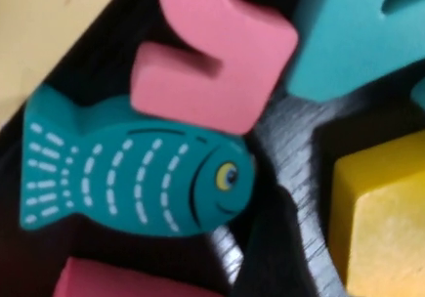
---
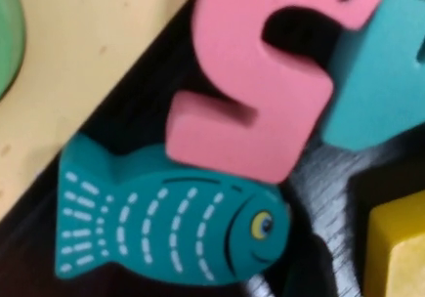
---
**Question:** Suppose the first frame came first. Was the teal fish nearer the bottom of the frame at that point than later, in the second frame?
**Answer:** no

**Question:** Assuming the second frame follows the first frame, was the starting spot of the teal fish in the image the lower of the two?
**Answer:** no

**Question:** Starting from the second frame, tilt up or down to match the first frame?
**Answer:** down

